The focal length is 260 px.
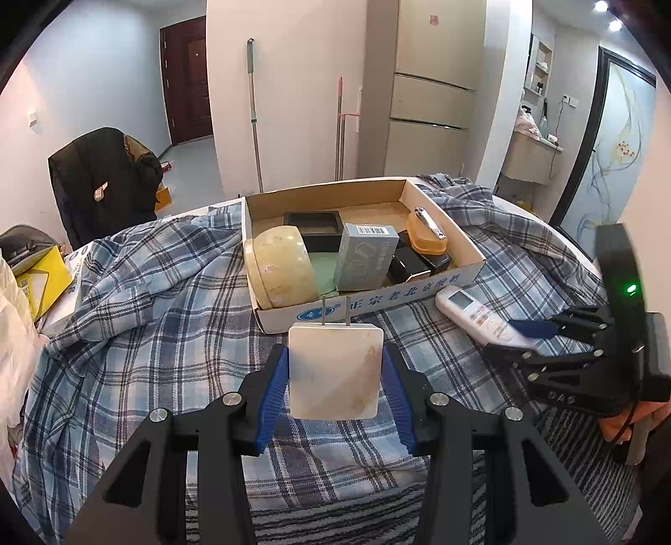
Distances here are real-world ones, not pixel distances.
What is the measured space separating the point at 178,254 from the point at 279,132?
4.727 feet

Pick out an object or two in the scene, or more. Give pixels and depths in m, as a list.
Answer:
- cardboard box [435,289]: 0.248 m
- round cream tin [282,267]: 0.183 m
- white square plug adapter [336,369]: 0.118 m
- orange container [425,237]: 0.269 m
- blue plaid cloth [147,319]: 0.204 m
- grey carton [365,261]: 0.230 m

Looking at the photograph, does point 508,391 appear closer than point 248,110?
Yes

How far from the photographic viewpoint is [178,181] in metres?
2.127

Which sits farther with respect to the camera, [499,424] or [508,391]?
[508,391]

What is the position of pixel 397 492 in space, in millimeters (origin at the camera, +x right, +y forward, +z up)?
(41, 125, -138)

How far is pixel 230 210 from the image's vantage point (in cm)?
34.2

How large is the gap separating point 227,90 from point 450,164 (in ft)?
4.621

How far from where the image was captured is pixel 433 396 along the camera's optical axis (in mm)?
76

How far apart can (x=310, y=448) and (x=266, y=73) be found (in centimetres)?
166.9

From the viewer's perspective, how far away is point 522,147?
4.367ft

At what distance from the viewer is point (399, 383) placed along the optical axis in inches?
3.46

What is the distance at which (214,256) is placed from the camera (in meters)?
0.281

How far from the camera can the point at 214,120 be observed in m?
1.218

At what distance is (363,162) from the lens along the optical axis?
155.1cm

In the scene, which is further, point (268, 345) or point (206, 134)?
point (206, 134)

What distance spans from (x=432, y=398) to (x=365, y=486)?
0.118m

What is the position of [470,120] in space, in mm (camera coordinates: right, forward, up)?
(781, 1116, 934)
